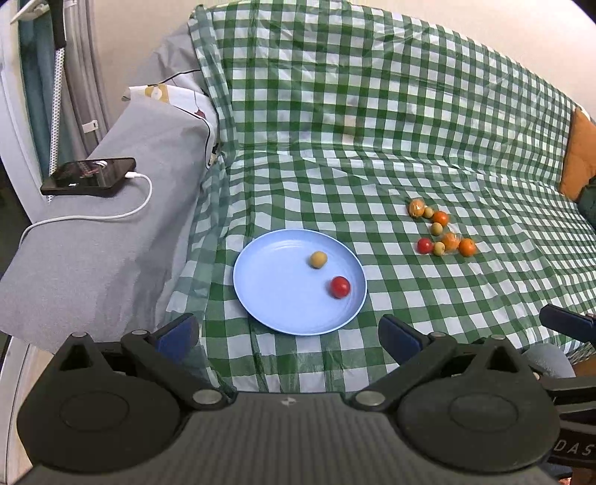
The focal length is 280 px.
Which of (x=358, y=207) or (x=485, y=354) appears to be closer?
(x=485, y=354)

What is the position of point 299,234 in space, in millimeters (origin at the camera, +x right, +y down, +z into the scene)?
(15, -24, 475)

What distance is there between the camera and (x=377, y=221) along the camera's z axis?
1.793ft

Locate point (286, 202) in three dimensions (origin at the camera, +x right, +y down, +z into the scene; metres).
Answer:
(-0.010, -0.094, 0.550)

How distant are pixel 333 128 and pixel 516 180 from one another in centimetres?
71.4

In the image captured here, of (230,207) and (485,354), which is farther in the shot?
(230,207)

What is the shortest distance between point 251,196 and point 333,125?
0.34 m

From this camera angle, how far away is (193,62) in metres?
0.55

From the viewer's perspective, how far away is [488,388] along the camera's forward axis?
5.3cm

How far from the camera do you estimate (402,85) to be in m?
0.63

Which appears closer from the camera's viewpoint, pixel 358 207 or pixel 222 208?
pixel 222 208

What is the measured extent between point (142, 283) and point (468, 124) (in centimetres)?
94.3

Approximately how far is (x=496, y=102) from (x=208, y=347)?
1.04 metres

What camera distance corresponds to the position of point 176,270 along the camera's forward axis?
39.6 centimetres

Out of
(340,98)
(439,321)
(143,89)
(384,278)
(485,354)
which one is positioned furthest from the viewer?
(340,98)

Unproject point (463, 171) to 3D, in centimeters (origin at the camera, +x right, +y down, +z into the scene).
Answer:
(52.5, -23.6, 70.5)

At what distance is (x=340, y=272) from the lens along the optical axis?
43.9cm

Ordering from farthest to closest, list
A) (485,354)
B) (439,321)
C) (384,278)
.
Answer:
(384,278), (439,321), (485,354)

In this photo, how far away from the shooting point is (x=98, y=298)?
0.23m

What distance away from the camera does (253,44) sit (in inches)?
21.82

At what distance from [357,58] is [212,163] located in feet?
1.54

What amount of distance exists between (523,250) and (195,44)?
0.97 meters

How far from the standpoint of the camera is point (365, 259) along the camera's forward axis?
1.552 ft
